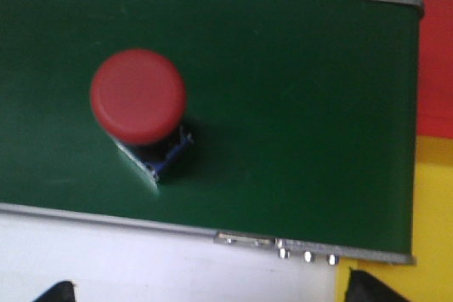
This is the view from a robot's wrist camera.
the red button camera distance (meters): 0.166
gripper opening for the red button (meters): 0.038
